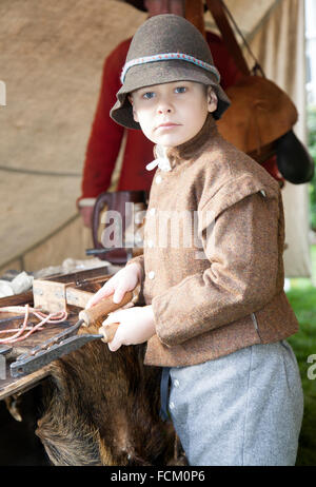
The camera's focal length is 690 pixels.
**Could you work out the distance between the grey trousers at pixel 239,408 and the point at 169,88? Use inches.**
~23.5 inches

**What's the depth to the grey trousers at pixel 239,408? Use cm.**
~127.4 centimeters

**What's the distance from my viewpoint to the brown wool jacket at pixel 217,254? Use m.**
~1.208 meters

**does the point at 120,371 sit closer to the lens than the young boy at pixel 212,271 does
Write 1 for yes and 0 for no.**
0

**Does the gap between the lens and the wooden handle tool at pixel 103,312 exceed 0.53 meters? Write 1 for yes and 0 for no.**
1

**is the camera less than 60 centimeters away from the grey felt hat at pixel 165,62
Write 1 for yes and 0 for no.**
0

